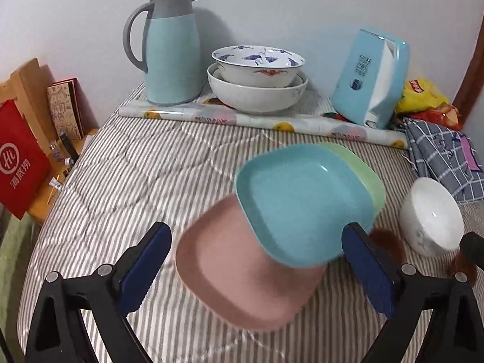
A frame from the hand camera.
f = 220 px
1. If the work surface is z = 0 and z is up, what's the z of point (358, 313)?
about 0.0 cm
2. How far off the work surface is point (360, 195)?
about 5.6 cm
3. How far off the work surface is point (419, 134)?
about 6.2 cm
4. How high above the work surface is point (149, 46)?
about 13.2 cm
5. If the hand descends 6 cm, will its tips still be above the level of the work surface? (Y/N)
Y
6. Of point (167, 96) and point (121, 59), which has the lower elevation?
point (167, 96)
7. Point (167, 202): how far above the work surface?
about 0.0 cm
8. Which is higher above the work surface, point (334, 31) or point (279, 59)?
point (334, 31)
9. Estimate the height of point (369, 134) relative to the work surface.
about 2.3 cm
